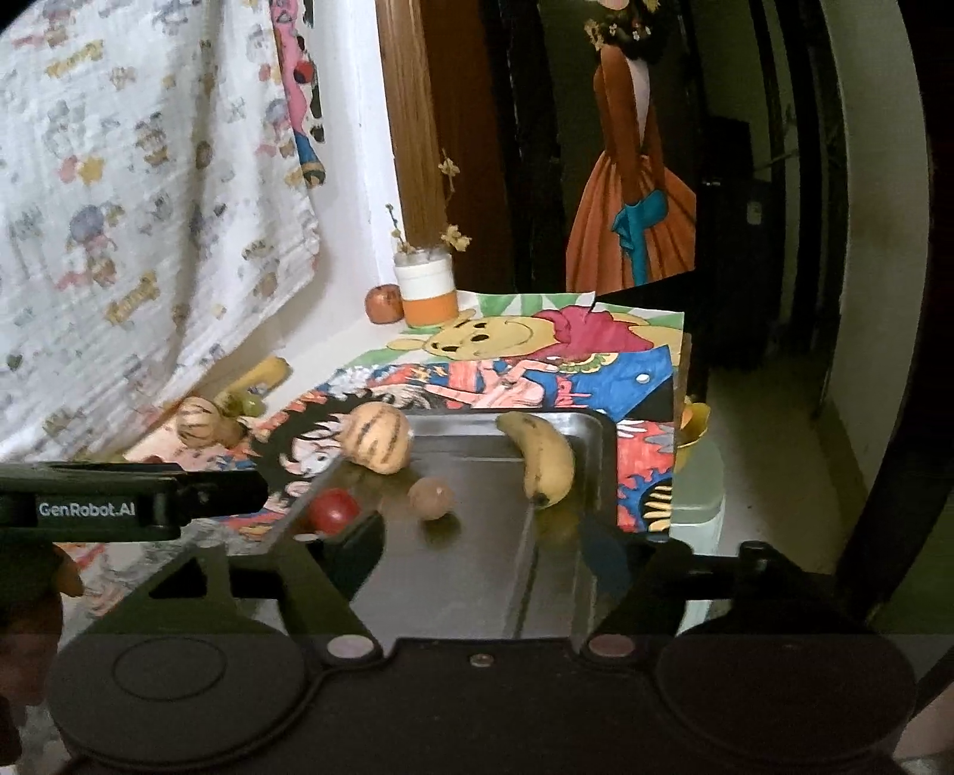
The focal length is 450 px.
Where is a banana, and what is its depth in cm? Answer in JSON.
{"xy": [546, 459], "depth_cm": 26.6}
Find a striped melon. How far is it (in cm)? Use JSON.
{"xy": [376, 445], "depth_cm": 30.0}
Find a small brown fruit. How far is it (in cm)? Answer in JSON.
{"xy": [431, 498], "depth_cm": 26.9}
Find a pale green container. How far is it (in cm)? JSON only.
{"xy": [698, 477], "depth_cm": 66.6}
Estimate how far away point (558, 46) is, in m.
0.707
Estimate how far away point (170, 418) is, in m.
0.422
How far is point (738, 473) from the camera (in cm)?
122.8
